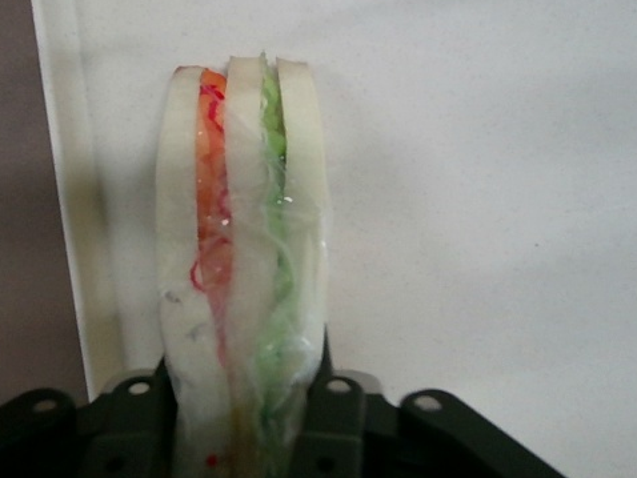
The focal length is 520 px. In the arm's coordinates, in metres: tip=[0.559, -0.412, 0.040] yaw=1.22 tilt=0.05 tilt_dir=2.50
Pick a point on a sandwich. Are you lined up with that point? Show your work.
Sandwich: pixel (244, 280)
Spot straight below the gripper: (254, 346)
Error right in the image ≈ 0.000 m
Error up in the image ≈ 0.032 m
Image right, in the arm's axes = (cos(yaw), sin(yaw)) = (cos(1.22), sin(1.22)) = (0.344, 0.939)
Image up, in the arm's axes = (-sin(yaw), cos(yaw)) = (-0.939, 0.344)
Move = error right * image right + error up * image up = 0.000 * (0.344, 0.939) + 0.032 * (-0.939, 0.344) = (-0.030, 0.011) m
Target = tip + move = (0.559, -0.412) + (-0.030, 0.011) = (0.529, -0.401) m
Distance to move = sqrt((-0.030)^2 + 0.011^2) = 0.032 m
Lined up (within 0.02 m)? 0.032 >= 0.02, so no
